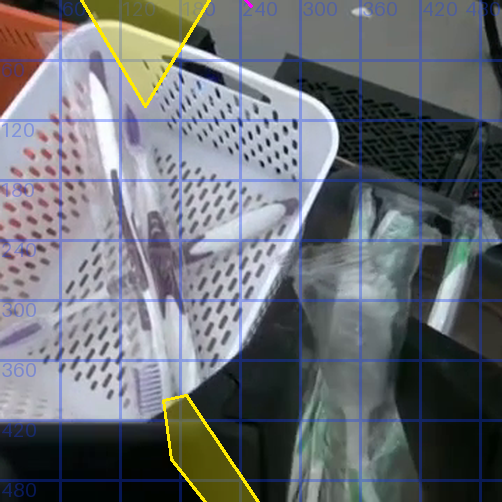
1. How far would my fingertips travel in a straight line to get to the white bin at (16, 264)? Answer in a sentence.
The Euclidean distance from the gripper fingertips to the white bin at (16, 264) is 212 millimetres.
